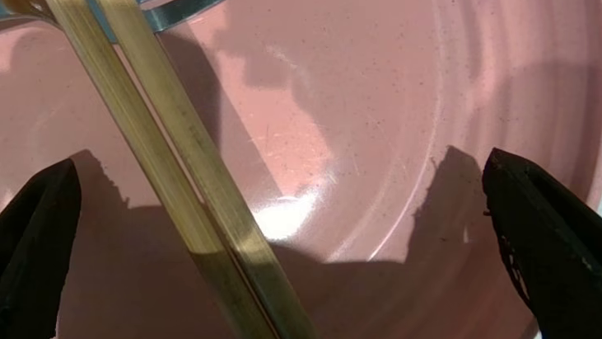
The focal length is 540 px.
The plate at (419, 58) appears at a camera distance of 15.1 cm.
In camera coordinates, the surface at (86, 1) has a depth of 11.3 cm.
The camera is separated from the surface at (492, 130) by 14.6 cm.
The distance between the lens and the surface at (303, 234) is 14.3 cm.
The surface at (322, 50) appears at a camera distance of 15.0 cm.
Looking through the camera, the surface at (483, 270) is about 13.5 cm away.
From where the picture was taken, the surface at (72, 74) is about 13.7 cm away.
